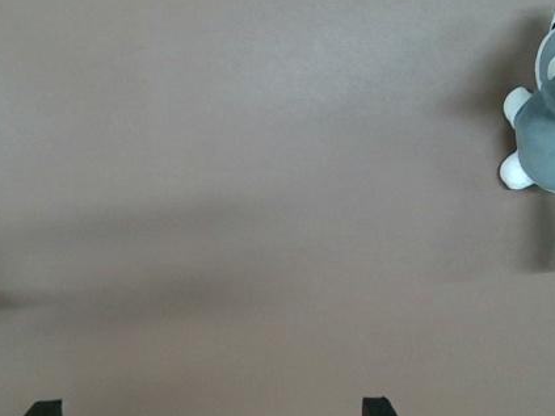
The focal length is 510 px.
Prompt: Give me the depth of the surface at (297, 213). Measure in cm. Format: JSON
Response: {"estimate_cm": 59.4}

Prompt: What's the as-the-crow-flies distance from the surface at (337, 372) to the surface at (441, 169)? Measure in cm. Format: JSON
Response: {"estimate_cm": 27.2}

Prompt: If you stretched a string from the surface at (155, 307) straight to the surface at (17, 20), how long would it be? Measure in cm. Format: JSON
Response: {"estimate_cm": 36.4}

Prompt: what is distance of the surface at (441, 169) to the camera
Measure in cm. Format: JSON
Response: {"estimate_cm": 59.1}

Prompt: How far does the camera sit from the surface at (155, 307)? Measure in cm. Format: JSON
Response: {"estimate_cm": 60.7}

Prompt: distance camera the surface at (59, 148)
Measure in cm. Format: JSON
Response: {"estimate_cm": 57.4}

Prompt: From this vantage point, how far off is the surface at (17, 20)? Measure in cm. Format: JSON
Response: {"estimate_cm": 55.1}

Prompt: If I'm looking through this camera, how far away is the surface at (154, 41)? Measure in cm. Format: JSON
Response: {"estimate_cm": 55.9}

